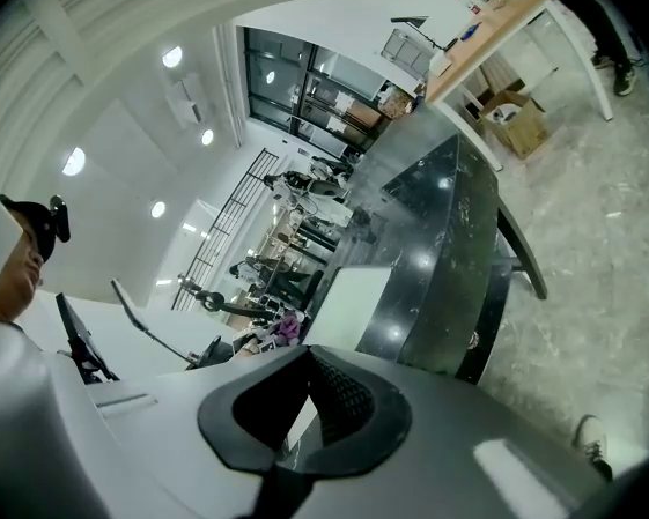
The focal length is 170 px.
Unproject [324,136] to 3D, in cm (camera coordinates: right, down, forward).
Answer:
(5.8, -395.3, 502.1)

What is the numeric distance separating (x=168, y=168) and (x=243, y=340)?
5986 mm

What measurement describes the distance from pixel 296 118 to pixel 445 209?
624.2cm

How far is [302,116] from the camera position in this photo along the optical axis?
14.732ft

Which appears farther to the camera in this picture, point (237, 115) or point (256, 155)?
point (256, 155)

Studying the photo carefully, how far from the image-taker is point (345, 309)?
0.406 meters

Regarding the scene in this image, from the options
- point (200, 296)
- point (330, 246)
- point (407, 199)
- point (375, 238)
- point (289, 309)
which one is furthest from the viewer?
point (330, 246)

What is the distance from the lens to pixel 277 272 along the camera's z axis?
108.9 cm

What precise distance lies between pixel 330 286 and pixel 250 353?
32.1 centimetres

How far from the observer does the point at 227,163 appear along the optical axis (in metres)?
5.540

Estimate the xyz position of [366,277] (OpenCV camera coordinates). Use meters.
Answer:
(0.092, 0.041, 0.384)

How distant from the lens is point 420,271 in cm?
23.4

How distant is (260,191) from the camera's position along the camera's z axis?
19.277ft

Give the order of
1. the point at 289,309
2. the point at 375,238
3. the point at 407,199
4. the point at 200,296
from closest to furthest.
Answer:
1. the point at 407,199
2. the point at 375,238
3. the point at 289,309
4. the point at 200,296

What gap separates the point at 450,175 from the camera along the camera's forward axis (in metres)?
0.252

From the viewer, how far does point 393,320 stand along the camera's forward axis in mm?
232

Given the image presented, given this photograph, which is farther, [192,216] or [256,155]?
[256,155]

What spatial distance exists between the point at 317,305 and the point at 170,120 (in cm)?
579.4

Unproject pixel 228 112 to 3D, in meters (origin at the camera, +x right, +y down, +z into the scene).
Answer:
(-2.957, -4.734, 4.156)

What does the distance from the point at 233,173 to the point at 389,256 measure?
705.4cm

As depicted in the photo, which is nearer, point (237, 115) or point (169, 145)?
point (169, 145)

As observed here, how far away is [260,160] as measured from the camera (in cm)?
592.8

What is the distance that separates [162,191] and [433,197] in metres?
6.364
